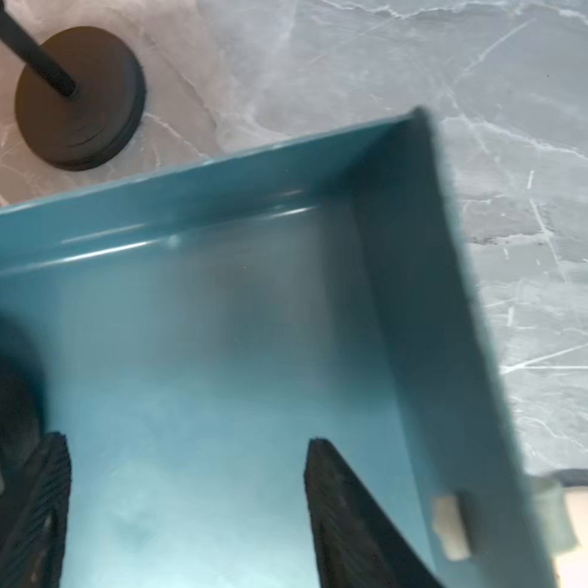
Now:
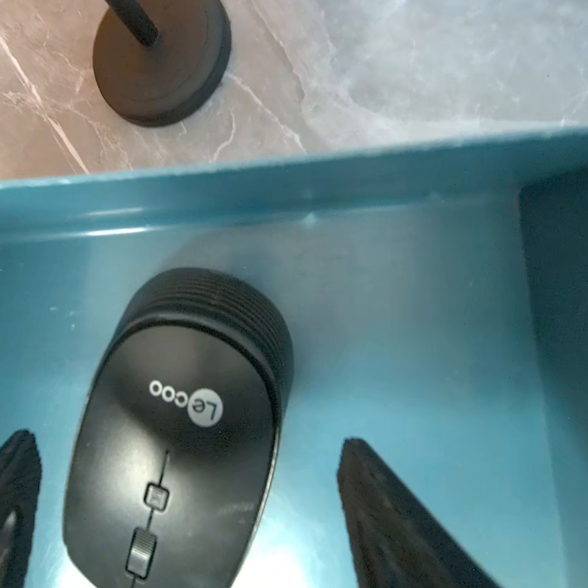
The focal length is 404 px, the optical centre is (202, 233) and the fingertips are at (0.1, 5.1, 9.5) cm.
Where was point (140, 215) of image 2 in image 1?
[48, 248]
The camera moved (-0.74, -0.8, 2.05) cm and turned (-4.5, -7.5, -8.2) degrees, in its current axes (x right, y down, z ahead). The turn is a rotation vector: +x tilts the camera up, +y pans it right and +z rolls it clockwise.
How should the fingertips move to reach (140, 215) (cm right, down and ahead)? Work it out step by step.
In image 1: (48, 248)
Lens distortion: small, but non-square pixels can throw off triangulation
Depth by eye ≈ 14.1 cm
Right of the camera = (x - centre x) × depth / focal length = (140 - 202) × 14.1 / 404 = -2.2 cm
Down from the camera = (y - centre y) × depth / focal length = (215 - 233) × 14.1 / 404 = -0.6 cm
From the fingertips = (right, down, depth) - fingertips = (-2.2, -0.6, 14.1) - (0.1, 5.1, 9.5) = (-2.3, -5.7, 4.6) cm
If I closed now, would that point be between the fingertips? no
